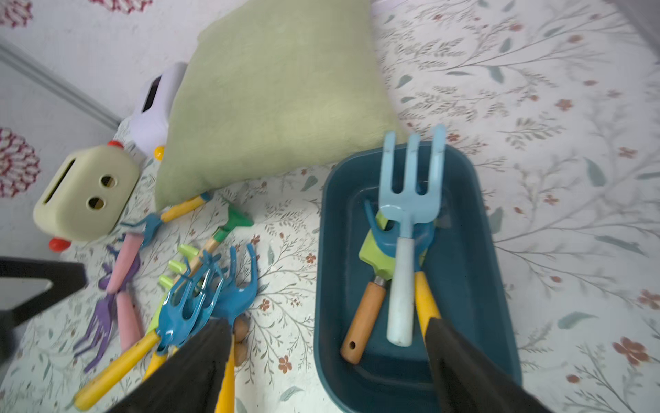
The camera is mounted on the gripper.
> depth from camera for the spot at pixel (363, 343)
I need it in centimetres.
About 24.5 cm from the camera.
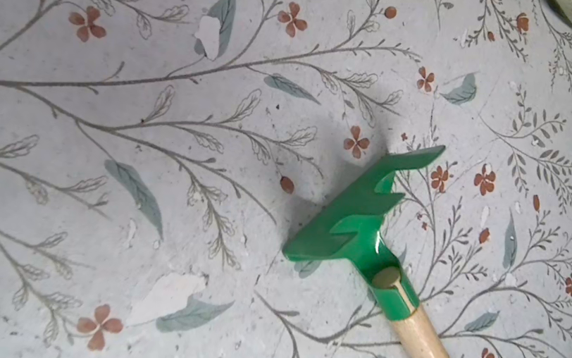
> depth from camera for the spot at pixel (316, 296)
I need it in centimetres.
About 22.0 cm from the camera.
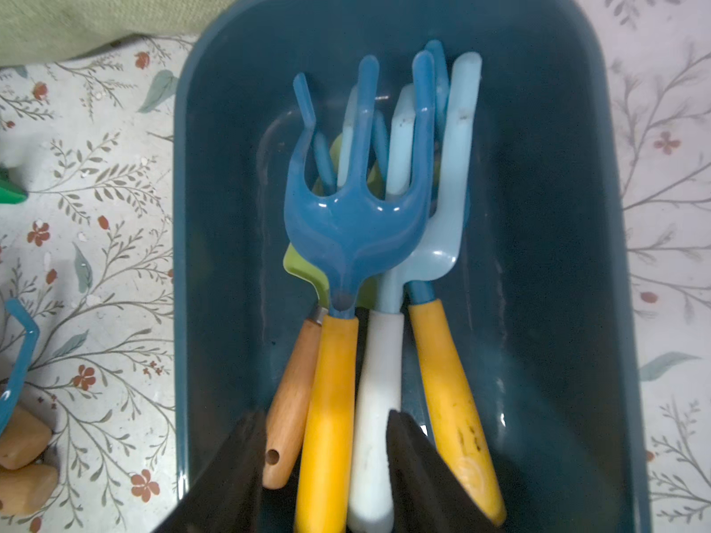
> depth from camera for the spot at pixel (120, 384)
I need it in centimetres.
About 17.6 cm from the camera.
